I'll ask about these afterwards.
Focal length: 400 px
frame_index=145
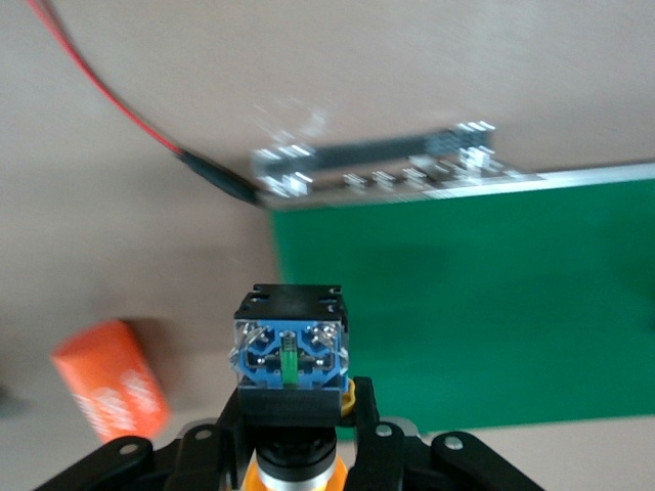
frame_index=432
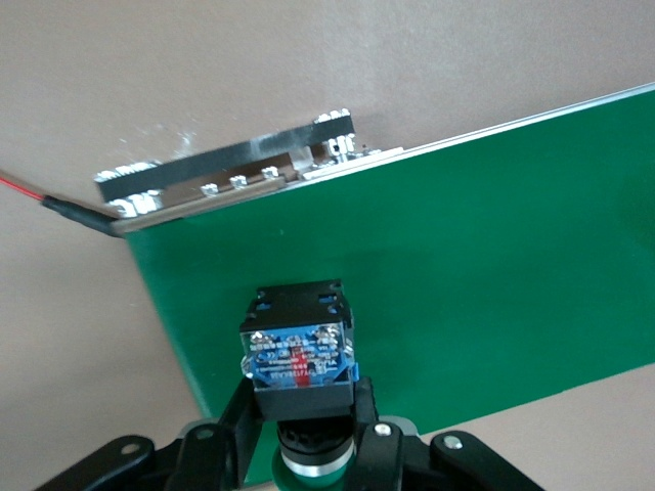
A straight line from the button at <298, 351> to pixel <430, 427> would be 4.6 inches long.
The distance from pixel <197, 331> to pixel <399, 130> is 6.5 inches.
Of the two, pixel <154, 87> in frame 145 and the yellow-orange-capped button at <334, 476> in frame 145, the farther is pixel <154, 87> in frame 145.
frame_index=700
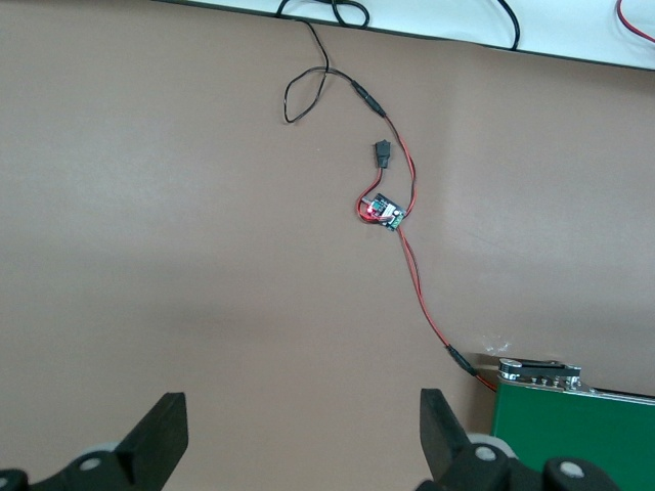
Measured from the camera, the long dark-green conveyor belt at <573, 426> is 20.3 inches away.
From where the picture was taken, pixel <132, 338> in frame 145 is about 11.5 inches away.
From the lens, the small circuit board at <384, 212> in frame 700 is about 22.3 inches away.
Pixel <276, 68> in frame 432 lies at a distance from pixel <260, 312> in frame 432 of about 5.9 inches.
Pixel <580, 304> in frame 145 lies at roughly 8.3 inches from the camera.
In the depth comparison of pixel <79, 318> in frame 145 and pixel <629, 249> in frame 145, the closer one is pixel <629, 249> in frame 145.
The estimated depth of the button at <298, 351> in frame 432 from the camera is 5.4 inches.
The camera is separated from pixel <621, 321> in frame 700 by 22.7 inches.
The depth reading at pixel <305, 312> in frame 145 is 5.1 inches.
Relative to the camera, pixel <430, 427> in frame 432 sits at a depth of 8.4 inches.
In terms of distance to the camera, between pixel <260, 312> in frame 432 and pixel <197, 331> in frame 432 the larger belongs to pixel <197, 331> in frame 432.
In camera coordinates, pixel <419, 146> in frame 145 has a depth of 7.8 inches.
